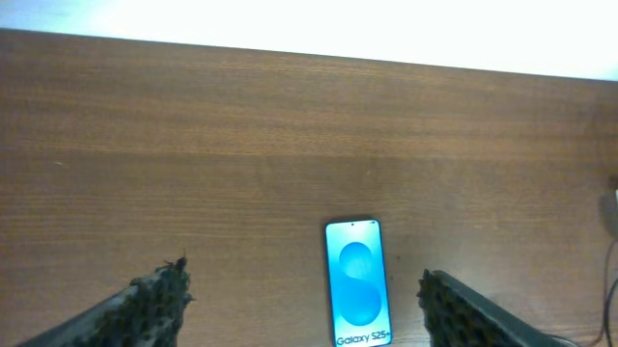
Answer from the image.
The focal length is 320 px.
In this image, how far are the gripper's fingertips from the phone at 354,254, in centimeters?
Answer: 32.0 centimeters.
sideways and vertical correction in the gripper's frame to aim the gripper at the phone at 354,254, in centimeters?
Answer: Right 5.8 centimeters; down 19.8 centimeters.
